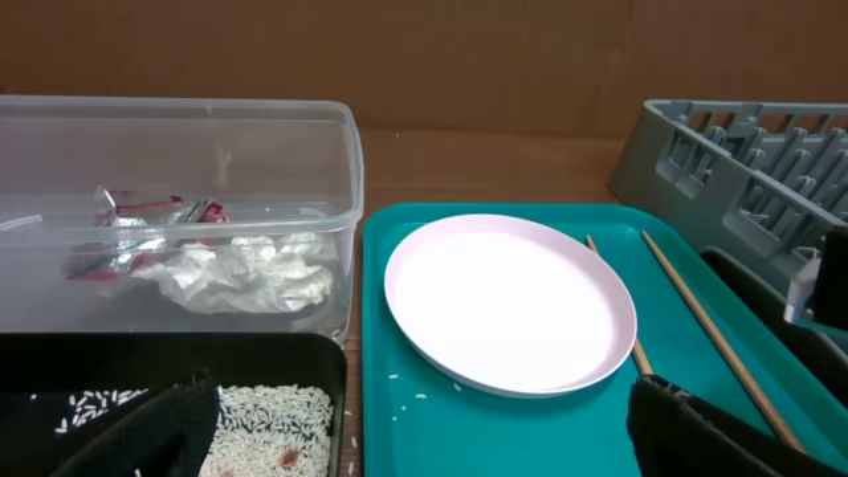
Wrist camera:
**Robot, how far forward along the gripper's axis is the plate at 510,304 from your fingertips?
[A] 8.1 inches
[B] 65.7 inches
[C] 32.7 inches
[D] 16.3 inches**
A

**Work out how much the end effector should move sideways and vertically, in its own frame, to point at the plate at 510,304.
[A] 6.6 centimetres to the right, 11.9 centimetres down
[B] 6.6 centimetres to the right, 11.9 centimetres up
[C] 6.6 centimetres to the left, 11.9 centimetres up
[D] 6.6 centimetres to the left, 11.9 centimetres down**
A

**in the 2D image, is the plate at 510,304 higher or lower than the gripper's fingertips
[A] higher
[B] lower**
A

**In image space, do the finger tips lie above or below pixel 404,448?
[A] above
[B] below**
A

